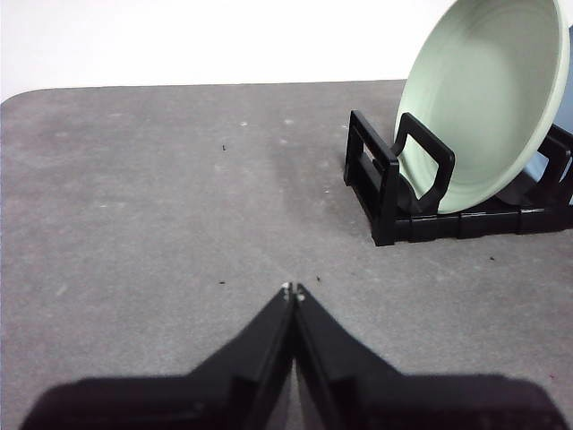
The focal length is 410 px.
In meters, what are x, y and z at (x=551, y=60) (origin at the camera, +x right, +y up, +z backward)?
(0.177, 0.107, -0.280)

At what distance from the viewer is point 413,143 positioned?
412 mm

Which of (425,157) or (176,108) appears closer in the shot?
(425,157)

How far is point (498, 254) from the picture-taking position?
339 mm

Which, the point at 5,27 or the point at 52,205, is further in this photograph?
the point at 5,27

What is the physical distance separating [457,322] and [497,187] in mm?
101

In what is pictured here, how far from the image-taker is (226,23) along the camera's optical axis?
702 mm

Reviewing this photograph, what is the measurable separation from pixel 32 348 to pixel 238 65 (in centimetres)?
60.6

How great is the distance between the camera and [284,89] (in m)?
0.724

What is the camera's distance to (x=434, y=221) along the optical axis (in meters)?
0.344

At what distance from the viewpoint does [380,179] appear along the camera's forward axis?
0.358 meters

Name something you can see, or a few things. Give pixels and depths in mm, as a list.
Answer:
- green plate (488, 98): 352 mm

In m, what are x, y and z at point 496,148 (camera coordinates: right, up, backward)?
(0.163, 0.054, -0.328)

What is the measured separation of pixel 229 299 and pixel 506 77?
0.285 metres

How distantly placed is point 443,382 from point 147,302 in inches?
10.48

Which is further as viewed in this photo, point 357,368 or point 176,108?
point 176,108

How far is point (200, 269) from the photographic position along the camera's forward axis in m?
0.319

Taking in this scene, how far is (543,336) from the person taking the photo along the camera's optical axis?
0.878 feet
